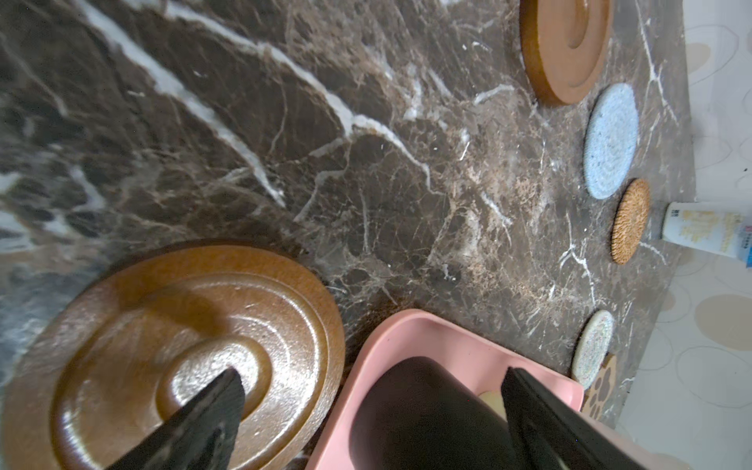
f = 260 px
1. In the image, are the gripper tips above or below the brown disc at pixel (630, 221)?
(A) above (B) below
(B)
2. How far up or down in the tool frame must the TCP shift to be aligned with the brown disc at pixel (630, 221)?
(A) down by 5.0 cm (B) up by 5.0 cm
(A)
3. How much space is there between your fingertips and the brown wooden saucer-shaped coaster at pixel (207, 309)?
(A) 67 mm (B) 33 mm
(A)
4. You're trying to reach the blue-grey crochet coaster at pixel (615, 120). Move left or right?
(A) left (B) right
(B)
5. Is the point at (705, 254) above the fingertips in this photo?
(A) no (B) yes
(B)
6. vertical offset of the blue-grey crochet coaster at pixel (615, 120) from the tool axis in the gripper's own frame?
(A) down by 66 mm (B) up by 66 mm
(B)
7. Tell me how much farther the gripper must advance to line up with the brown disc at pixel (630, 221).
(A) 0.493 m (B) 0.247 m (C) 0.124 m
(B)
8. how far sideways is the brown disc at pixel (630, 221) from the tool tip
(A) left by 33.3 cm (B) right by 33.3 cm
(B)
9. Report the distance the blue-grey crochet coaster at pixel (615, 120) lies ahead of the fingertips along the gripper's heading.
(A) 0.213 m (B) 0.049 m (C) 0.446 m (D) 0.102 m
(A)
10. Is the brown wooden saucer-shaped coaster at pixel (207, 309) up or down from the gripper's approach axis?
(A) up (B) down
(A)
